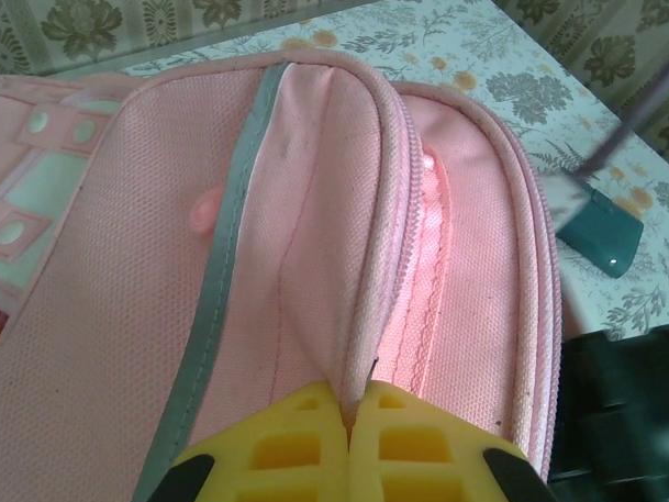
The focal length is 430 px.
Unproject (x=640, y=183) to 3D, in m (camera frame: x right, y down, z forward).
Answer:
(0.369, -0.081, 0.504)

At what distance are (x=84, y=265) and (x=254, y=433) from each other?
3.82 inches

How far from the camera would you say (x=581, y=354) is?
0.133m

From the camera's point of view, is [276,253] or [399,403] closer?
[399,403]

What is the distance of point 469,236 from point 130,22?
439mm

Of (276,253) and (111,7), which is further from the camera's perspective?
(111,7)

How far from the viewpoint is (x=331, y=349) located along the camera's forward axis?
0.085 metres

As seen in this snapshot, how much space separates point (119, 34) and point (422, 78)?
12.76 inches

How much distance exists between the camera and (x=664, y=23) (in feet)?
1.678

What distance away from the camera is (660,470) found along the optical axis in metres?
0.122

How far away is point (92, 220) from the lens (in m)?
0.138

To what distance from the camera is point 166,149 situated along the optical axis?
0.130 metres

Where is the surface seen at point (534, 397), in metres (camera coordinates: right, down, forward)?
(0.044, 0.032, 0.094)

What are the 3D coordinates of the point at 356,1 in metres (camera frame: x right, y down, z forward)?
(0.028, -0.319, 0.540)

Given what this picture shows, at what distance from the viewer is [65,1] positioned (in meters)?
0.361

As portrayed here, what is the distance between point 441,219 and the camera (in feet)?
0.346

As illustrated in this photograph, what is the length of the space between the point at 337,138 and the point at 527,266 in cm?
5.4

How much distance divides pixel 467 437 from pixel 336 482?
0.023m

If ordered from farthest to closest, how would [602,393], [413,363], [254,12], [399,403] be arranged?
[254,12], [602,393], [413,363], [399,403]

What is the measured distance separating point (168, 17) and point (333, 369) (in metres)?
0.461

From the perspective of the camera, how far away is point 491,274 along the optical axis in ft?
0.336

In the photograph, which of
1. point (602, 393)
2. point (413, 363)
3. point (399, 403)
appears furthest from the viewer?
point (602, 393)

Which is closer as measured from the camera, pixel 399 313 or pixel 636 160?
pixel 399 313
